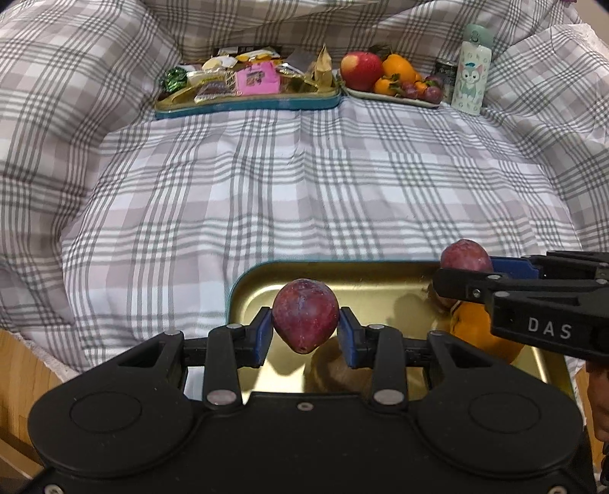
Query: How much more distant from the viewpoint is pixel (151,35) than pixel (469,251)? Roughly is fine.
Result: 20 centimetres
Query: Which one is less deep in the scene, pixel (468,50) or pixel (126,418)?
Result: pixel (126,418)
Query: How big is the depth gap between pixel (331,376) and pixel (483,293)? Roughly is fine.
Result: 7 centimetres
